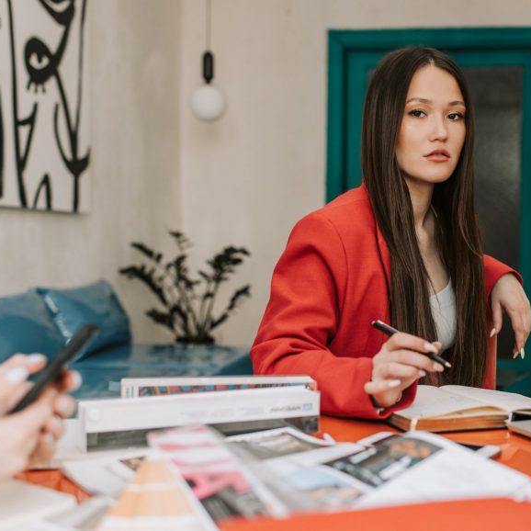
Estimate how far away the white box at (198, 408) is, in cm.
89.9
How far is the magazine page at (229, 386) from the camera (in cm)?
99.7
